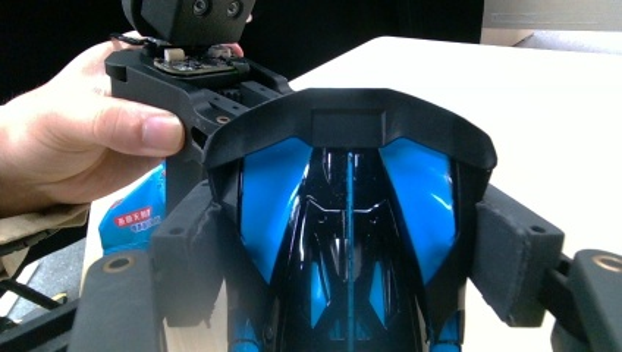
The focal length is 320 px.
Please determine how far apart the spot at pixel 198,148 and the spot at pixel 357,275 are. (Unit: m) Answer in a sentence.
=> distance from the spot at pixel 198,148 to the spot at pixel 357,275 is roughly 0.082 m
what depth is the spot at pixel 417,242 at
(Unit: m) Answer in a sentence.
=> By my estimate, the spot at pixel 417,242 is 0.074 m from the camera.
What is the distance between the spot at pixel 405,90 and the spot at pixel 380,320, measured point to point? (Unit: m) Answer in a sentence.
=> The actual distance between the spot at pixel 405,90 and the spot at pixel 380,320 is close to 0.409 m.
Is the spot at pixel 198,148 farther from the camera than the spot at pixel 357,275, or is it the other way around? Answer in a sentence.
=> Of the pair the spot at pixel 198,148 and the spot at pixel 357,275, the one farther out is the spot at pixel 198,148.
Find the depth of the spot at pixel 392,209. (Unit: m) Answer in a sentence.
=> The image puts the spot at pixel 392,209 at a depth of 0.074 m.
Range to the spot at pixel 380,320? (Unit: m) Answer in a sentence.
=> Looking through the camera, the spot at pixel 380,320 is about 0.074 m away.
